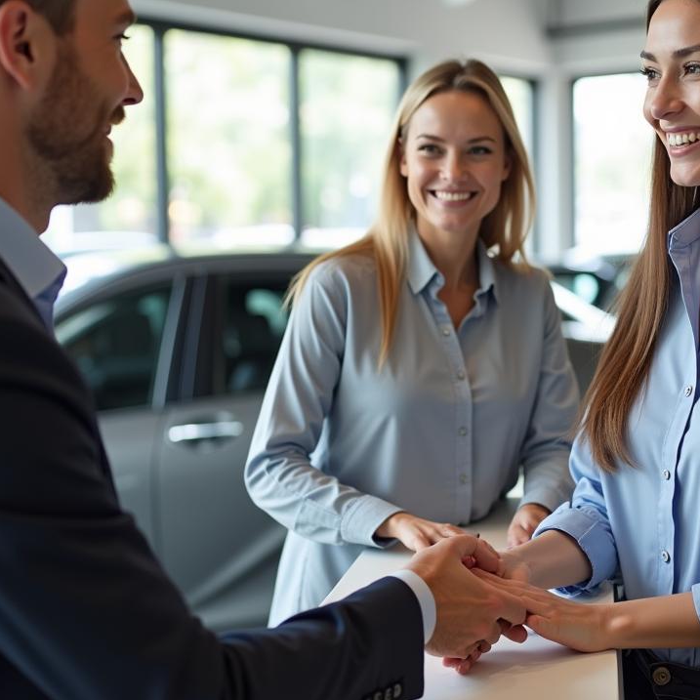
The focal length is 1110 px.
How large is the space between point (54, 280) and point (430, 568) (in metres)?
0.55

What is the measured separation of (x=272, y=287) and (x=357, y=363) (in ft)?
5.82

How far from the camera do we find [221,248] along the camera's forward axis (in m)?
3.87

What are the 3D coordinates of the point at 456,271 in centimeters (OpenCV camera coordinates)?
(22, -16, 226)

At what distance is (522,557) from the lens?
1589mm

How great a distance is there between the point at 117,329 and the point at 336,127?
534 cm

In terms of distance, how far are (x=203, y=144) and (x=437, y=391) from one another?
573 cm

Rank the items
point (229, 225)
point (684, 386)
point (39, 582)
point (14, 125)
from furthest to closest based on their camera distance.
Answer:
1. point (229, 225)
2. point (684, 386)
3. point (14, 125)
4. point (39, 582)

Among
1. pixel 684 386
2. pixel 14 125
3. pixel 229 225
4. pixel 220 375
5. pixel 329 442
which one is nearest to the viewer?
pixel 14 125

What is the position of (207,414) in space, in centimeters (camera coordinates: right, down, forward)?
(-45, 20, 353)

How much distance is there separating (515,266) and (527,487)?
506 mm

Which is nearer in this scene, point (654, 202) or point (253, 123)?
point (654, 202)

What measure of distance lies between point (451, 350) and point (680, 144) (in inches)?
27.5

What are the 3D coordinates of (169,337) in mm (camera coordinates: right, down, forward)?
(-576, -41, 3576)

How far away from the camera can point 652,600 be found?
1442mm

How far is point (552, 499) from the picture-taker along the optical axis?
2016mm

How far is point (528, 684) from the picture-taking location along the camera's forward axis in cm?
132

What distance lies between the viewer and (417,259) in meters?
2.19

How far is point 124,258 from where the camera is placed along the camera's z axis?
3633 millimetres

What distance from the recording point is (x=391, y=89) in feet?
29.4

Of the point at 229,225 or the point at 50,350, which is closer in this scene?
the point at 50,350

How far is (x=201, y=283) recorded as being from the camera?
12.0ft

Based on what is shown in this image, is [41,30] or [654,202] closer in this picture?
[41,30]
